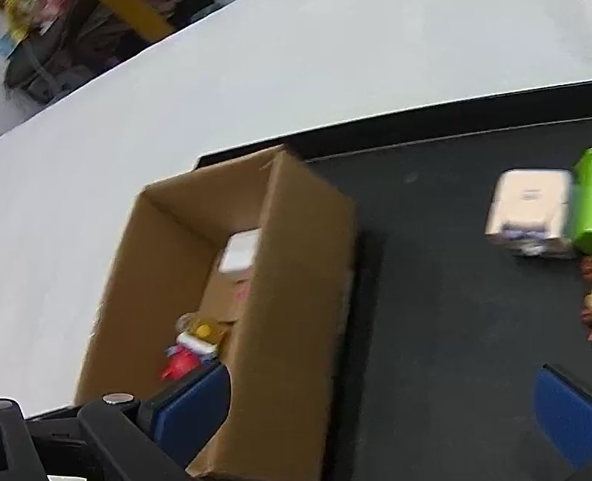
1. What's the range from the camera to the spot at x=70, y=54, in cm?
151.3
2. Distance from the spot at x=30, y=42 to the spot at x=397, y=310, in cm?
159.9
3. Can you see whether the spot at x=30, y=42 or the spot at x=238, y=206 is farther from the camera?
spot at x=30, y=42
4. Work out how far the spot at x=397, y=310 is from the camera's viewpoint. Give it in cm.
33.9
5. Looking at this photo, what's the depth of the spot at x=282, y=280, in cm?
30.4
6. How far into the scene is the spot at x=1, y=142, counting from the camera, in cm?
113.6
